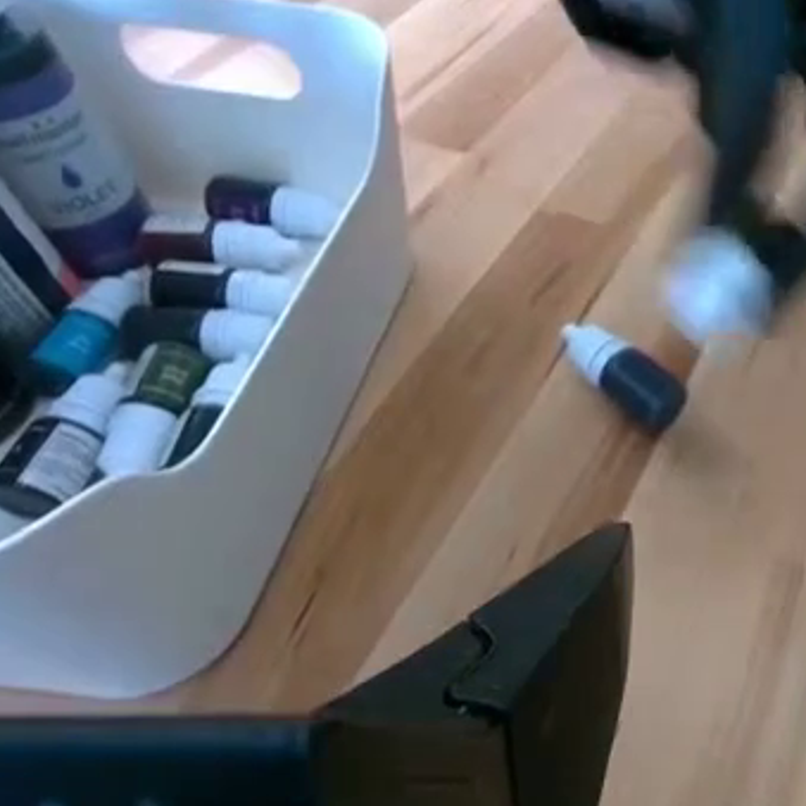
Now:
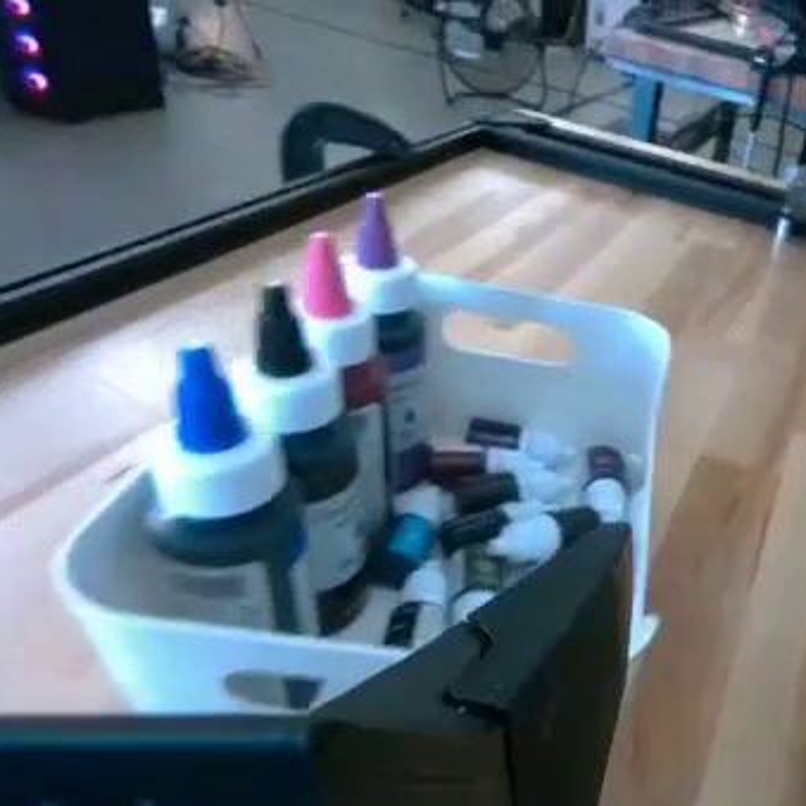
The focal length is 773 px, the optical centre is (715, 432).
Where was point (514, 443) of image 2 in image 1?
[264, 211]
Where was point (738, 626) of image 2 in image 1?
[503, 439]
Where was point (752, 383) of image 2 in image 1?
[648, 109]
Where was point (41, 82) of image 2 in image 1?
out of view
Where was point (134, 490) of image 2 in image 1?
out of view
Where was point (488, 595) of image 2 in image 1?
[149, 411]
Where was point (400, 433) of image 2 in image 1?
[61, 204]
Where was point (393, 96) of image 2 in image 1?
out of view
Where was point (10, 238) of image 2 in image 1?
out of view
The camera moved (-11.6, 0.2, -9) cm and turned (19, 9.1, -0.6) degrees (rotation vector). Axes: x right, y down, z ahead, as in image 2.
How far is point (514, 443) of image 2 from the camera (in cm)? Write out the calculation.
In image 1: (264, 211)
Lens distortion: small
Corrected for the turn = (264, 211) rotated by (-19, -9.1, 0.6) degrees = (106, 458)
Shift in x = 106 - 514 = -408 px
Pixels from centre = 106 - 715 = -609 px
Depth = (focal length * move right - pixels from centre * move ahead) / shift = (773 * (-11.6) - (-609) * (-9)) / (-408) = (-8966.8 - 5481) / (-408) = -14447.8 / (-408) = 35.4 cm
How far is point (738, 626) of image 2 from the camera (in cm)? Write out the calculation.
In image 1: (503, 439)
Lens distortion: small
Corrected for the turn = (503, 439) rotated by (-19, -9.1, 0.6) degrees = (343, 712)
Shift in x = 343 - 738 = -395 px
Pixels from centre = 343 - 715 = -372 px
Depth = (focal length * move right - pixels from centre * move ahead) / shift = (773 * (-11.6) - (-372) * (-9)) / (-395) = (-8966.8 - 3348) / (-395) = -12314.8 / (-395) = 31.2 cm
